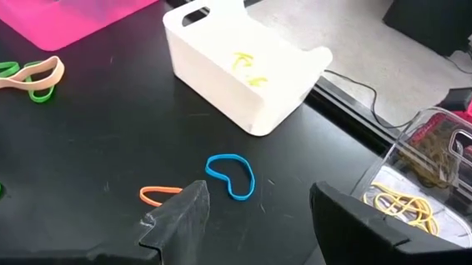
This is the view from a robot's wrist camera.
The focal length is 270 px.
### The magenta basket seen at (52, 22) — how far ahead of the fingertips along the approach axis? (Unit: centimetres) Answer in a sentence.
Only counting the approach direction, the magenta basket seen at (52, 22) is forward of the fingertip plane by 29.5 centimetres.

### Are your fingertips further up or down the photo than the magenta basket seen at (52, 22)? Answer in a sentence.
In the photo, the fingertips appear further down.

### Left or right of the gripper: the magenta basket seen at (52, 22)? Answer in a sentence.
Aligning the TCP with the magenta basket seen at (52, 22) requires a shift to the left.

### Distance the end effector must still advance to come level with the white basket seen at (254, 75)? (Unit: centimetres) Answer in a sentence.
The fingertips would come level with the white basket seen at (254, 75) after a forward move of 32.9 centimetres.

